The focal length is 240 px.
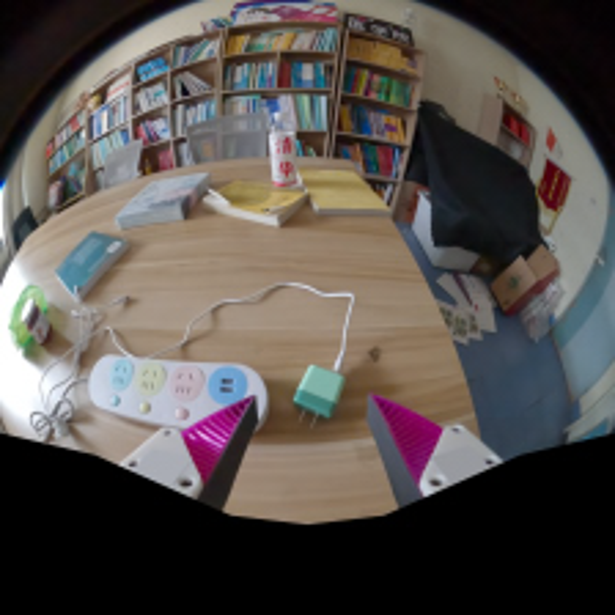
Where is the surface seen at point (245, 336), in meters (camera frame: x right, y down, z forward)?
(-0.077, 0.036, 0.289)

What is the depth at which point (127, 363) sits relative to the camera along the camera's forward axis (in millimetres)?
213

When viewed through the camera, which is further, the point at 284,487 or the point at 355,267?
the point at 355,267

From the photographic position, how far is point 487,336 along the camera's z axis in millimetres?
1218

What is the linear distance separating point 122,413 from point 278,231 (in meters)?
0.392

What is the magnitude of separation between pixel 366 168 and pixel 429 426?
1.928 m

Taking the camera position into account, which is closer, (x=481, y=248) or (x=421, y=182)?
(x=481, y=248)

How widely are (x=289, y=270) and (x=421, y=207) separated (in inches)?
68.15

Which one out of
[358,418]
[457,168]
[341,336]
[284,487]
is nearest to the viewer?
[284,487]

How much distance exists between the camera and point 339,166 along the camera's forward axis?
0.734m

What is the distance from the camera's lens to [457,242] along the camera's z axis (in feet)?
4.418

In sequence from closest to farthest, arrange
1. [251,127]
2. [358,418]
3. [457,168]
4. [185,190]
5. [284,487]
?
[284,487]
[358,418]
[185,190]
[251,127]
[457,168]

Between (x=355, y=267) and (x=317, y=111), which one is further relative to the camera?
(x=317, y=111)

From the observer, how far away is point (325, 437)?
0.217 m

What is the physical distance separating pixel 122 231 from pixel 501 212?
216.8cm

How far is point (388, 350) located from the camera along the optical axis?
0.945 ft

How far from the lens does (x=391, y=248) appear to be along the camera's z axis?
0.428m

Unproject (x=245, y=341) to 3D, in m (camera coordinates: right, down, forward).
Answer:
(-0.076, 0.042, 0.285)

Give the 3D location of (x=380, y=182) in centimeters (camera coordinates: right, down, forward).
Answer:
(58.2, -100.4, 169.1)

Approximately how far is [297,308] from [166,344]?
0.604 ft

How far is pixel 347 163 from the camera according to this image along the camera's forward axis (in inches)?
30.30

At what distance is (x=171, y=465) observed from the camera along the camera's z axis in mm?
67

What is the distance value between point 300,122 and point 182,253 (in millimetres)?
1527
